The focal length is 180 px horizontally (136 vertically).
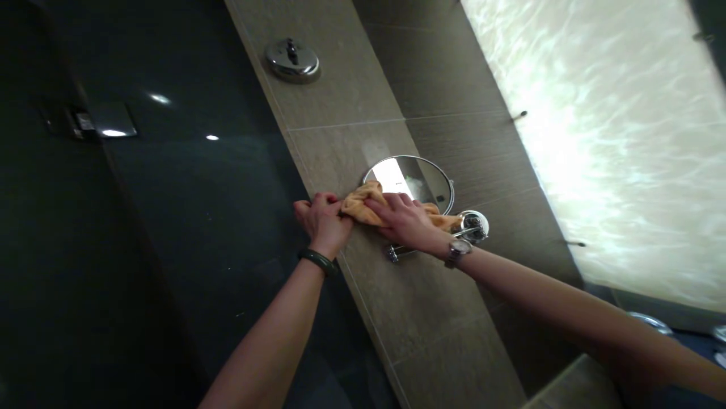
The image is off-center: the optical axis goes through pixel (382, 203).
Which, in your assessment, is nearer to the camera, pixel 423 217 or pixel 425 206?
pixel 423 217

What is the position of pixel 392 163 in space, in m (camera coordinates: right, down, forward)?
(0.097, -0.517, 1.748)

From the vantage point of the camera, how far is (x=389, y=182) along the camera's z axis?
6.379ft

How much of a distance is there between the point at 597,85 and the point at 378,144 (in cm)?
47.7

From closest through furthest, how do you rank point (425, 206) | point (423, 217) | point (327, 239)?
point (327, 239) < point (423, 217) < point (425, 206)

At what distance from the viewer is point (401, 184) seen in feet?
6.087

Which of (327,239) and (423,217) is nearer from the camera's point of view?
(327,239)

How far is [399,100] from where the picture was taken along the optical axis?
414 millimetres

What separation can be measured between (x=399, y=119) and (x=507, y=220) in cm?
42.5

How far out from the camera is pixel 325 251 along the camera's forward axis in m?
0.252

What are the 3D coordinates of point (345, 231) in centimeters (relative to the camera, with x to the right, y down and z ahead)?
(-5.7, 5.6, 27.9)

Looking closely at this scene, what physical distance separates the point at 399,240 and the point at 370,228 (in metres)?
0.086

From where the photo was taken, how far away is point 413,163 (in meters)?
1.837

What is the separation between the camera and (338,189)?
345mm

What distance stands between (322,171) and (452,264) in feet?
0.992

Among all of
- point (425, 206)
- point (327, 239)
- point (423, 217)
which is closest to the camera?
point (327, 239)

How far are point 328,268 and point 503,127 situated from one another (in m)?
0.622

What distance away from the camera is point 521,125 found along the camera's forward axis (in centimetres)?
51.3

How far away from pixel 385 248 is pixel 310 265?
0.518 feet

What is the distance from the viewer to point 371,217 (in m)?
0.294

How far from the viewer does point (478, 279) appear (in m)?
0.240

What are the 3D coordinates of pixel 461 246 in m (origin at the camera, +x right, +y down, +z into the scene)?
(0.112, 0.080, 0.255)
